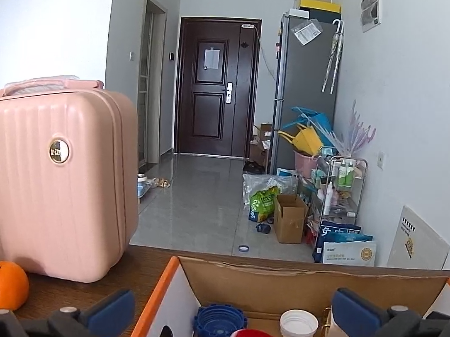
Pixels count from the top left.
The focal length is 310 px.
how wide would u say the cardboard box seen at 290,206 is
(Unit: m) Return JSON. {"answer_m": 0.21}
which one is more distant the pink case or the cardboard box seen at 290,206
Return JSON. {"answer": "cardboard box"}
